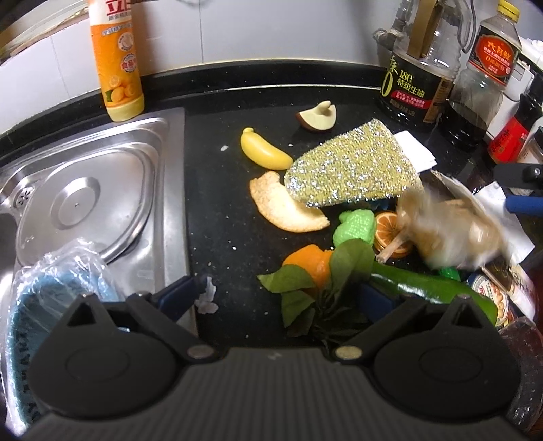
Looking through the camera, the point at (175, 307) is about 111 mm away.
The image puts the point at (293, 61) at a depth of 329 mm.
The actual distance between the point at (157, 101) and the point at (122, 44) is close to 115 mm.
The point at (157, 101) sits 314 mm from the camera.
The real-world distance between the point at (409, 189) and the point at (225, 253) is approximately 146 mm.
